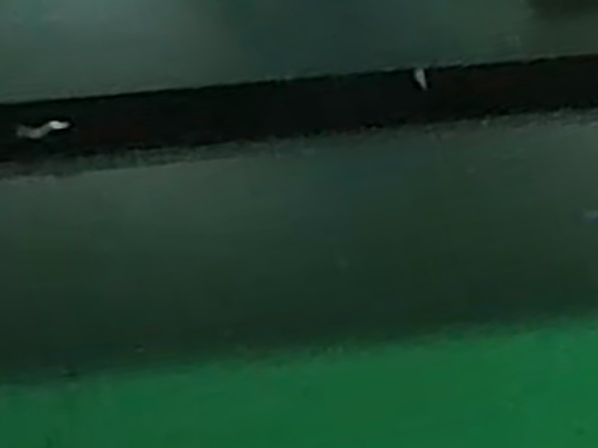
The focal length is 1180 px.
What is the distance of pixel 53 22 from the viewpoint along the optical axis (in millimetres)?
876

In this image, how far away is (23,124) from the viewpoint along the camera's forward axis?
654 mm

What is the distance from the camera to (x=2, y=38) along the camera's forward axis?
874mm

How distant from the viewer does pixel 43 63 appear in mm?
888

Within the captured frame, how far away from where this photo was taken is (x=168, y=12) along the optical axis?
886 millimetres

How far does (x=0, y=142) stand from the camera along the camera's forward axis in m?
0.657

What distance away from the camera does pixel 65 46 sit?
884mm

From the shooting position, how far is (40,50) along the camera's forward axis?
2.898 ft
